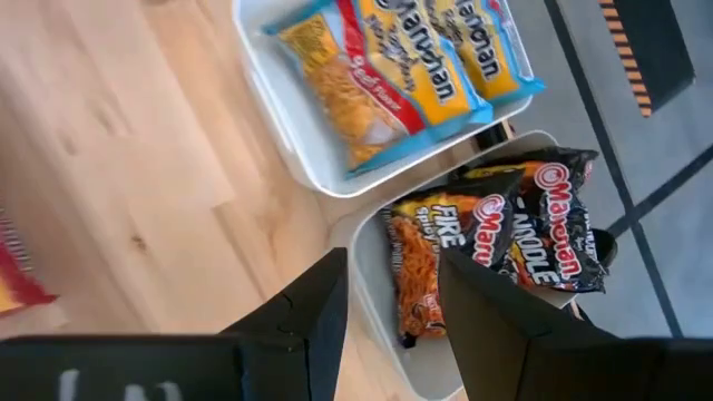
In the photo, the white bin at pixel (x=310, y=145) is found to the left of the gripper.
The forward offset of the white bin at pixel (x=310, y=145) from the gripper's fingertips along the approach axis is 19 centimeters.
